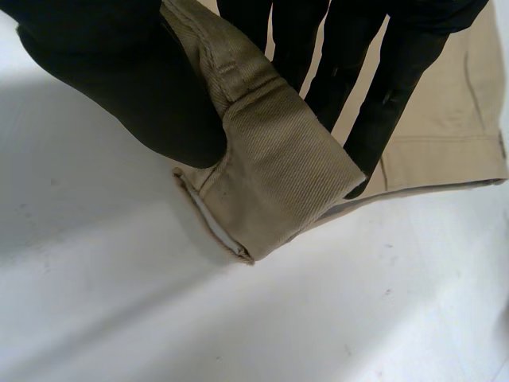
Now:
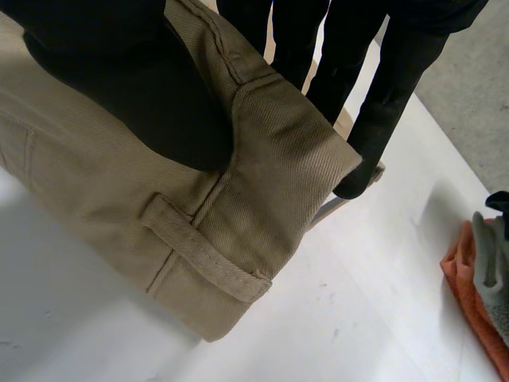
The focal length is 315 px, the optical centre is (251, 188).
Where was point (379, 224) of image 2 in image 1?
[467, 207]
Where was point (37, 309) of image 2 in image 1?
[147, 185]
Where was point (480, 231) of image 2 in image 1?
out of view
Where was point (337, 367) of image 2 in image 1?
[379, 321]
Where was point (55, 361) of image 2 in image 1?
[154, 230]
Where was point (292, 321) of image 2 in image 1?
[350, 267]
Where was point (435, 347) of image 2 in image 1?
[482, 341]
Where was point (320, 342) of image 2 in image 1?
[370, 294]
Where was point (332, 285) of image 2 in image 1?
[398, 248]
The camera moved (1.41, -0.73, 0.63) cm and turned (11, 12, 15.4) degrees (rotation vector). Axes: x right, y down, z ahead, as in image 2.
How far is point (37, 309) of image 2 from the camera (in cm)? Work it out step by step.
In image 1: (147, 185)
Lens distortion: small
With the camera's turn undone = (147, 185) rotated by (-11, -12, -15.4) degrees = (76, 290)
Shift in x = 76 - 37 = 39 px
Pixels from centre = 76 - 251 = -175 px
Depth = (focal length · move right - pixels from centre · move ahead) / shift = (315 · 1.41 - (-175) · 0.63) / 39 = (444.15 - (-110.25)) / 39 = 554.4 / 39 = 14.2 cm
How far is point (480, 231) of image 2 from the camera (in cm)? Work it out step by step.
In image 1: out of view, so can't triangulate
Estimated depth ≈ 37.8 cm
